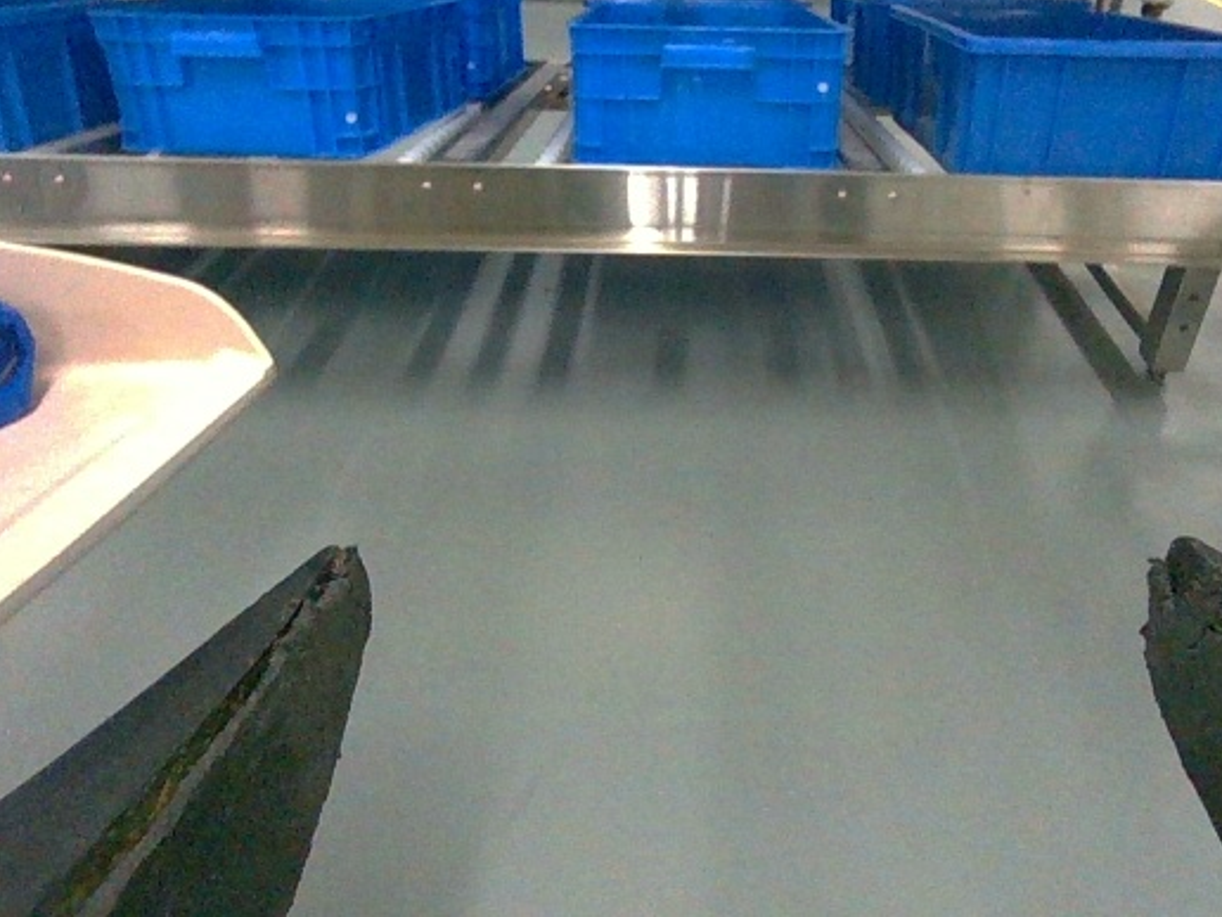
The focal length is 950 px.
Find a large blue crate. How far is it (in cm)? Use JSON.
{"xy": [294, 74], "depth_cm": 109.9}
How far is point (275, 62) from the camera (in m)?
1.093
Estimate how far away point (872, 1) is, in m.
1.469
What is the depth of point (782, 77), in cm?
105.7
